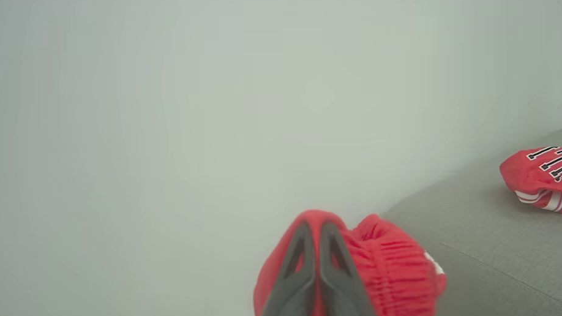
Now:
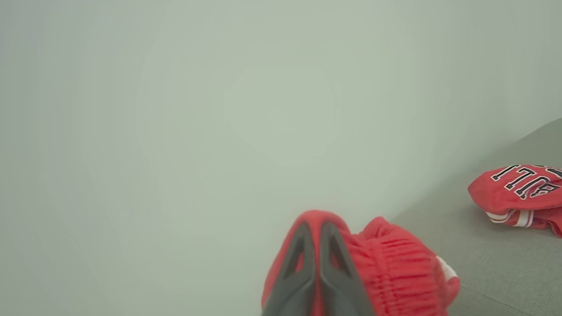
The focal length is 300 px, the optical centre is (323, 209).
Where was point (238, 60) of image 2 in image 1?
[279, 8]
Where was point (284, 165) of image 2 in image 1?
[313, 123]
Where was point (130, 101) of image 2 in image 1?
[168, 37]
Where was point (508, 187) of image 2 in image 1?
[543, 168]
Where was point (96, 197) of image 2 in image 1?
[128, 131]
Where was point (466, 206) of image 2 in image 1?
[495, 185]
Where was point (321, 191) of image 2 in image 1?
[347, 157]
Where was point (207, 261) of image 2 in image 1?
[228, 210]
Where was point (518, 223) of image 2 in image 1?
[548, 205]
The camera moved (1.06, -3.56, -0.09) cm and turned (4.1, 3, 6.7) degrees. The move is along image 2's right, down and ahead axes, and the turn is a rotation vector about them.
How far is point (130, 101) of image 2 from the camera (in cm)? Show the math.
Match in image 1: (168, 37)
Lens distortion: too large to triangulate
Depth ≈ 47.7 cm
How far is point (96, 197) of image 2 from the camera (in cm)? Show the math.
Match in image 1: (128, 131)
Lens distortion: too large to triangulate
Depth ≈ 48.1 cm
